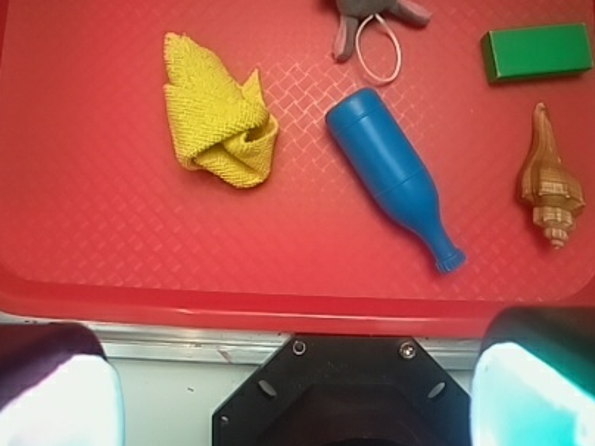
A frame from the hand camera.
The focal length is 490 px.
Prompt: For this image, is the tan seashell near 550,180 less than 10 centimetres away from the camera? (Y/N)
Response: N

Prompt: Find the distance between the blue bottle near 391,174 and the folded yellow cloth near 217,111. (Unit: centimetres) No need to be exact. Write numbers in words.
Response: ten centimetres

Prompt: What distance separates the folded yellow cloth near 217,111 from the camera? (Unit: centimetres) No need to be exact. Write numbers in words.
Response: twenty-six centimetres

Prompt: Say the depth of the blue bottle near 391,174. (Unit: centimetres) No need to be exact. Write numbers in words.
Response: twenty-six centimetres

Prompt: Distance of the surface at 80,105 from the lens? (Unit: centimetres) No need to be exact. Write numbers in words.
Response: twenty-nine centimetres

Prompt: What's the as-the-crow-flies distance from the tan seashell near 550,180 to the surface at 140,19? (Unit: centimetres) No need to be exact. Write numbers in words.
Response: twenty-six centimetres

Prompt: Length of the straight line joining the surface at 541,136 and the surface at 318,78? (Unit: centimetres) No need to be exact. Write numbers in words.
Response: fourteen centimetres

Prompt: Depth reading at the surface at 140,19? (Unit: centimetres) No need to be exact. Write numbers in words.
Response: twenty-nine centimetres

